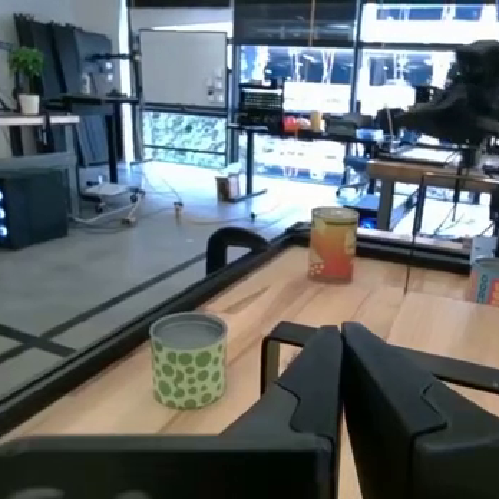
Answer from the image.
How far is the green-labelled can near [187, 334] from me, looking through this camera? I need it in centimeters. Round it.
39 cm.
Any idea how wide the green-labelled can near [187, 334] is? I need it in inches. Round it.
2 in.
